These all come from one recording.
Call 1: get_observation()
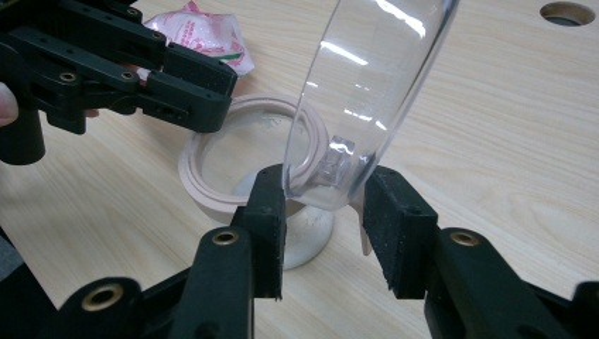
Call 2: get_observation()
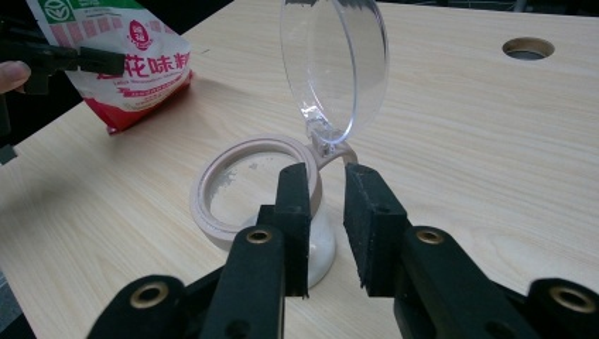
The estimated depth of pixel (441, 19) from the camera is forty-three centimetres.
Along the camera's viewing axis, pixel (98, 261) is twenty-eight centimetres out.
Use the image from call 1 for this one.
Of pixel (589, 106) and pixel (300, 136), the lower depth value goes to pixel (300, 136).
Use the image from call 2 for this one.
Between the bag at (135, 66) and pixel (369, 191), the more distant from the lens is the bag at (135, 66).
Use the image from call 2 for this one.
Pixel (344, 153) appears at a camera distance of nineteen centimetres.
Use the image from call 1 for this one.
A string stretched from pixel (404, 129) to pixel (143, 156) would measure twenty-five centimetres.
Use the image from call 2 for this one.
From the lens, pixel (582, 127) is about twenty-seven centimetres away.
